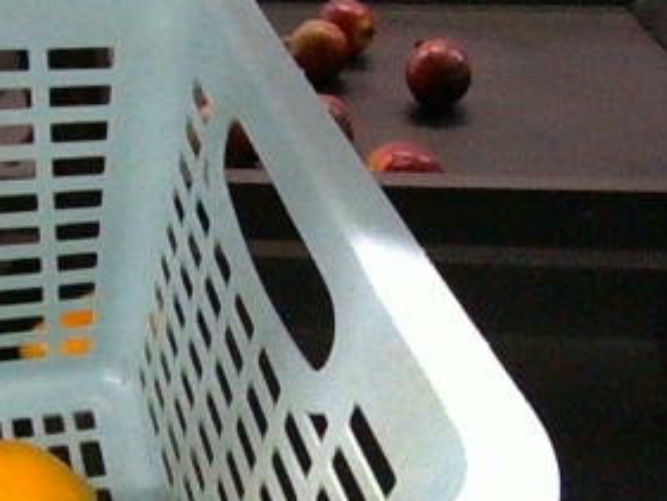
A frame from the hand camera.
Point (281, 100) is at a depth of 29cm.
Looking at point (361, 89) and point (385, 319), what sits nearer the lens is point (385, 319).
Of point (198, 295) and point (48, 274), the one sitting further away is point (48, 274).
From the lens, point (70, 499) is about 32cm away.
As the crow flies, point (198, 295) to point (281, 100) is 9cm.
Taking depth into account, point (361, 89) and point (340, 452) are 92cm apart.
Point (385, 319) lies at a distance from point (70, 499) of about 16cm.
